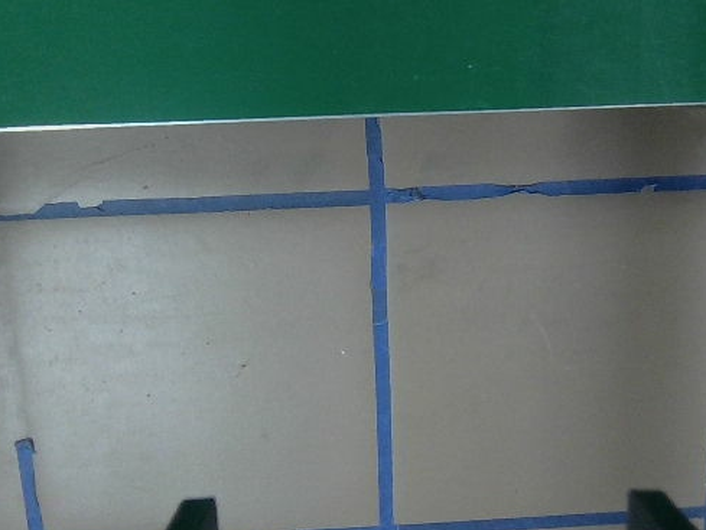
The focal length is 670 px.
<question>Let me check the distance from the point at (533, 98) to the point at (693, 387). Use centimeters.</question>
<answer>I get 25.2 centimeters.</answer>
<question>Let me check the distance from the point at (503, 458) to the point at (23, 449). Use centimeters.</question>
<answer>I get 33.3 centimeters.</answer>
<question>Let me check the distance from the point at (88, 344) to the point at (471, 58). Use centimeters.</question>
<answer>I get 30.6 centimeters.</answer>
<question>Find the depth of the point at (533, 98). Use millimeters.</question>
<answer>Maybe 355 millimeters.</answer>
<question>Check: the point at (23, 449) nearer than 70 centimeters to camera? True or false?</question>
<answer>True</answer>
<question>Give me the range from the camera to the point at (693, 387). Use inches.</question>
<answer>Its depth is about 18.3 inches.</answer>
